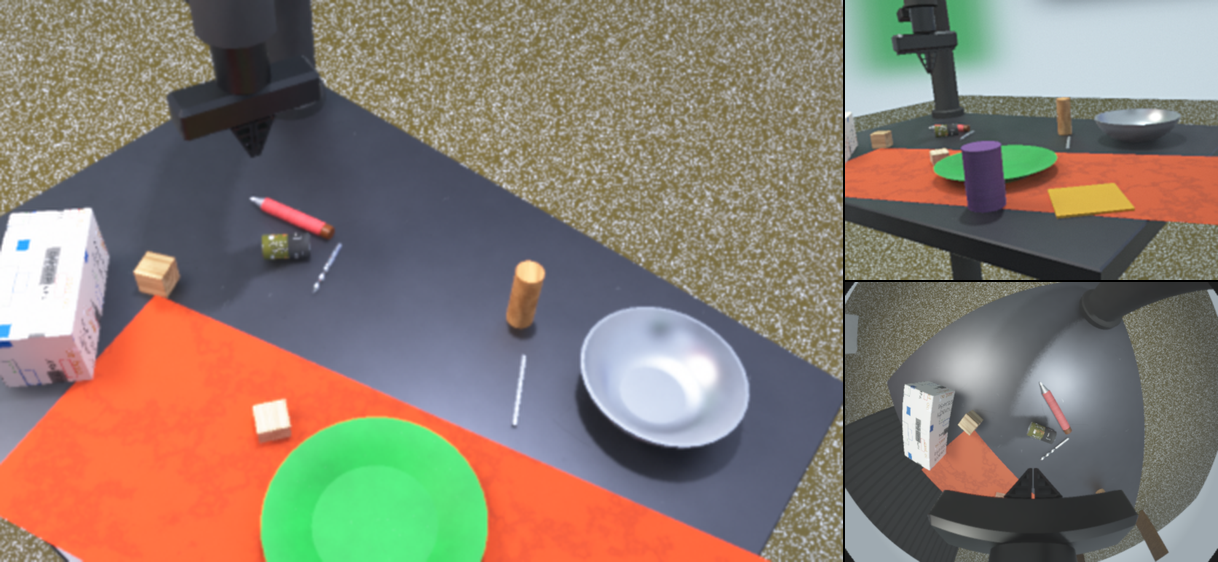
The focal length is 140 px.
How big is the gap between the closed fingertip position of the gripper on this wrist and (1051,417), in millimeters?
143

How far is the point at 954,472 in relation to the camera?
308 mm

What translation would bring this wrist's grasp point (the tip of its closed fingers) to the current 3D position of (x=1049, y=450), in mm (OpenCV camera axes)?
(35, 10, 148)

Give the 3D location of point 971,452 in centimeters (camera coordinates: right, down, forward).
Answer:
(-13.4, 6.9, 28.8)

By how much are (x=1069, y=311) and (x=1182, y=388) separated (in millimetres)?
1606

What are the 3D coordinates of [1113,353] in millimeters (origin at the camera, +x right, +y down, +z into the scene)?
(160, -136, 221)

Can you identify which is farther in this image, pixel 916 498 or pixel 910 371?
pixel 916 498

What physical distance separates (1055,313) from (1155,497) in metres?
2.472

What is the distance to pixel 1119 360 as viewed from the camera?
0.737 ft

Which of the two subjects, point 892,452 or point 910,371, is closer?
point 910,371

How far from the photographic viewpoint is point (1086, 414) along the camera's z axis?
0.261 meters

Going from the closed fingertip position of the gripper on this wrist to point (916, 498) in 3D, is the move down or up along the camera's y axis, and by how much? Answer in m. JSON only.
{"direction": "down", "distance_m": 0.322}

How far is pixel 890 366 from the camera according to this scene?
2.445 ft

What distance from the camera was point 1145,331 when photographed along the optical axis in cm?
67.9

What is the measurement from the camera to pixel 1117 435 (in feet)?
0.902

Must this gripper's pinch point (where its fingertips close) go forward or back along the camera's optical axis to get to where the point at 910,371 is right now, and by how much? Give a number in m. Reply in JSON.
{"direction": "forward", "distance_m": 0.090}

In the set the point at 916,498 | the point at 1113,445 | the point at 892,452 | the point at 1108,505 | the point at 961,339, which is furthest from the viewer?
the point at 916,498

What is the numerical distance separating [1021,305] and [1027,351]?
96 millimetres

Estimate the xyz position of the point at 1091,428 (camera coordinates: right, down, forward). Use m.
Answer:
(0.124, 0.014, 0.270)

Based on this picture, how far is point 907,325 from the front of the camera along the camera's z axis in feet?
2.114

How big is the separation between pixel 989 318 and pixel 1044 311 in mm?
104

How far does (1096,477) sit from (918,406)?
41.3cm

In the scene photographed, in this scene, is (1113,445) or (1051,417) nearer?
(1051,417)

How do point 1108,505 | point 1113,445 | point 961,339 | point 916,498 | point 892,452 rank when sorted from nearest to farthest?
point 1108,505 < point 961,339 < point 1113,445 < point 892,452 < point 916,498

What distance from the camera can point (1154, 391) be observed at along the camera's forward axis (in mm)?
830

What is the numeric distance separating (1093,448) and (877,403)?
1.931 metres

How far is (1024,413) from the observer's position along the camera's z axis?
0.260 metres
